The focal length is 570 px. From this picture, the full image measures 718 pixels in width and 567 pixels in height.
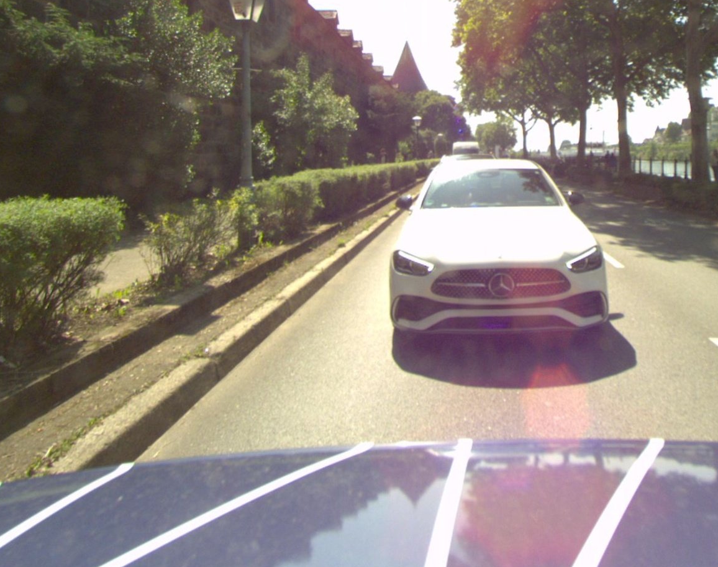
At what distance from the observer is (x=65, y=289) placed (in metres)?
4.12

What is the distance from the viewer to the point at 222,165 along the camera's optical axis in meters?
19.0

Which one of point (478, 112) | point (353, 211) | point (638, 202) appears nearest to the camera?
point (353, 211)

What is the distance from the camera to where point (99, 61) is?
9188 mm

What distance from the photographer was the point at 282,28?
23.6m

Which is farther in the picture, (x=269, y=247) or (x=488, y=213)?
(x=269, y=247)

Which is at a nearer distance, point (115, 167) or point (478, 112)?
point (115, 167)

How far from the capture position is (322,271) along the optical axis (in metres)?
7.69

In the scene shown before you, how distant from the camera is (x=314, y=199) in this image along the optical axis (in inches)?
353

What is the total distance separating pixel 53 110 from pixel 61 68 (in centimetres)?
105

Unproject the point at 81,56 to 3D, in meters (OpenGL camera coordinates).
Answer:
(-4.22, 3.56, -9.21)

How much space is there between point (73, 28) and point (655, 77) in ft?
133

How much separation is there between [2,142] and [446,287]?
7.59 meters

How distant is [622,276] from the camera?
7.05 m

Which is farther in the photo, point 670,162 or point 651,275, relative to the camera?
point 670,162

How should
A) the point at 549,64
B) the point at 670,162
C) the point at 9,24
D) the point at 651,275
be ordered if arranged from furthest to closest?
the point at 549,64 → the point at 670,162 → the point at 9,24 → the point at 651,275

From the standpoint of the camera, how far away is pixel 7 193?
369 inches

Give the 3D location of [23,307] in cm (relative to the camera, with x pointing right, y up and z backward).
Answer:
(-179, -8, -364)

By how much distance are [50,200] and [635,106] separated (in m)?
53.7

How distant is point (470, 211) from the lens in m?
7.50

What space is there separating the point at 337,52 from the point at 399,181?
18778 millimetres

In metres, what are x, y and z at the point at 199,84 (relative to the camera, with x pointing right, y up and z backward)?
(-3.24, 4.16, -12.01)

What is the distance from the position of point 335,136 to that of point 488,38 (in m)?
20.5
